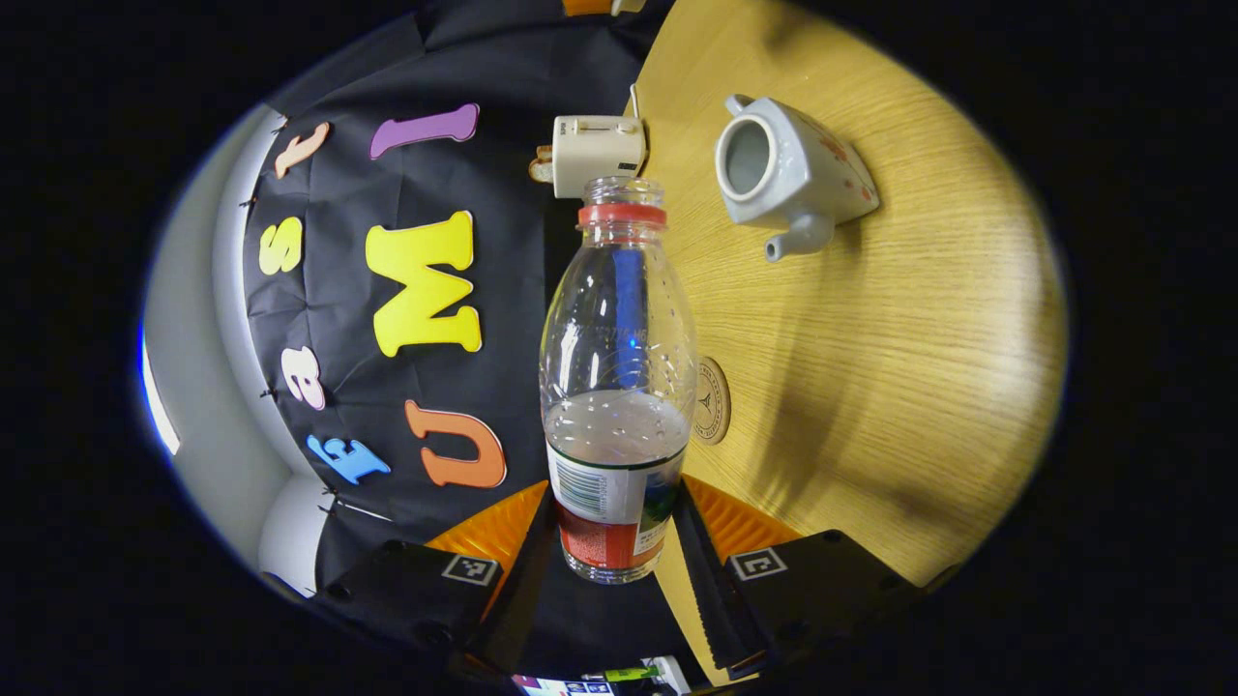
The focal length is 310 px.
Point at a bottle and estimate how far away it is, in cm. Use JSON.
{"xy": [621, 330], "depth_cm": 9.7}
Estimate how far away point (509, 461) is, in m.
0.700
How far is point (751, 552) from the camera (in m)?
0.067
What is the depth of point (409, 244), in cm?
53.8
